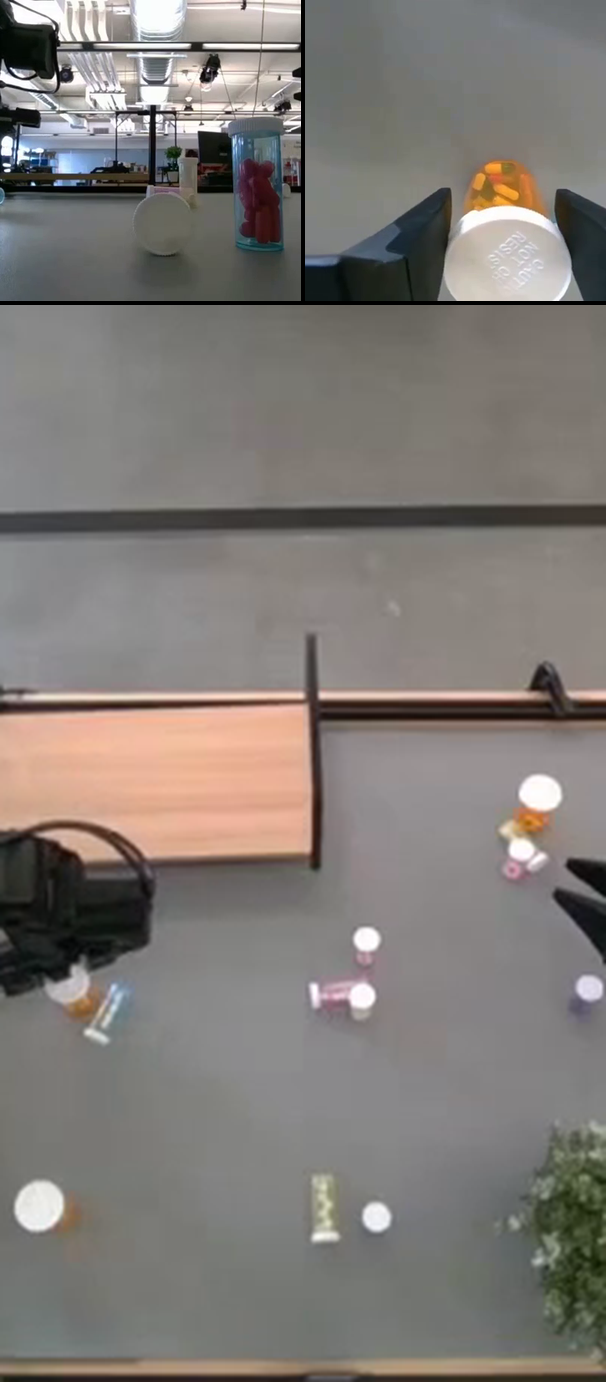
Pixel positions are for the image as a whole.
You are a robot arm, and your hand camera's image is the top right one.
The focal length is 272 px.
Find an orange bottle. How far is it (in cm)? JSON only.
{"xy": [504, 238], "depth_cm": 8.8}
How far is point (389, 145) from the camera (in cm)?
15.4
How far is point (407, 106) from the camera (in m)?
0.147
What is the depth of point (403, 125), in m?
0.150
